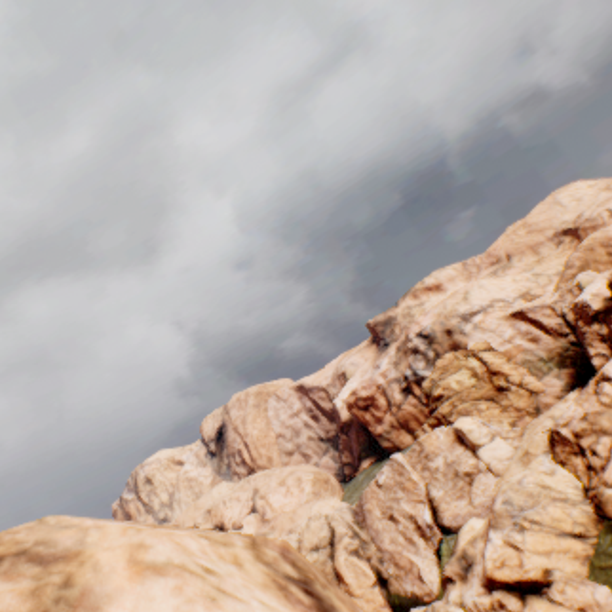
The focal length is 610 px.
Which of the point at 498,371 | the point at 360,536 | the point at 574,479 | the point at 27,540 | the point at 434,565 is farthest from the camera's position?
the point at 498,371

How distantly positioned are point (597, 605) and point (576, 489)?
22.2 ft

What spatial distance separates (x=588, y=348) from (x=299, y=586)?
3985cm

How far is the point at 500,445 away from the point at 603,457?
7.39 meters

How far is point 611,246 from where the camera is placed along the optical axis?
43.6 m

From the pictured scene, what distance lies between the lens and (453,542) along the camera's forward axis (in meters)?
40.1

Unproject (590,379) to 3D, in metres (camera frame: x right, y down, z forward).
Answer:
(17.07, 4.72, 42.38)

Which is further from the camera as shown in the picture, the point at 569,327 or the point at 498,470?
the point at 569,327

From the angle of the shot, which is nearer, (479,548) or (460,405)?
(479,548)

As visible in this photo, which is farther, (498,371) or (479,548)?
(498,371)

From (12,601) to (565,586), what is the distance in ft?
111

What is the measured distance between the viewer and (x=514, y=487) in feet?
116

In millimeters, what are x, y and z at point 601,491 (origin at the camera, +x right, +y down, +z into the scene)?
(13864, 9173, 33071)

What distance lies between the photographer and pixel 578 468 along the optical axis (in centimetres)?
3630

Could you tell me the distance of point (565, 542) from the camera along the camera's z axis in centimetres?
3297

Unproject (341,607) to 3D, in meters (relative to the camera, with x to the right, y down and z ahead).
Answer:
(0.17, 1.86, 3.81)

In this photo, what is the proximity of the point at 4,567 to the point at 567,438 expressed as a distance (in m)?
37.8

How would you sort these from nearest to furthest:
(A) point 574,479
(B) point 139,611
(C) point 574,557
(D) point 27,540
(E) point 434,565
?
1. (B) point 139,611
2. (D) point 27,540
3. (C) point 574,557
4. (A) point 574,479
5. (E) point 434,565

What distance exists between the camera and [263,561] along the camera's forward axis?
383cm

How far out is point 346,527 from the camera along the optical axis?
1665 inches

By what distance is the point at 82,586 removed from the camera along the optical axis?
9.47ft

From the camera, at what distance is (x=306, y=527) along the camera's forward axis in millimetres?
42640

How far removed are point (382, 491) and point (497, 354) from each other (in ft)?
42.7
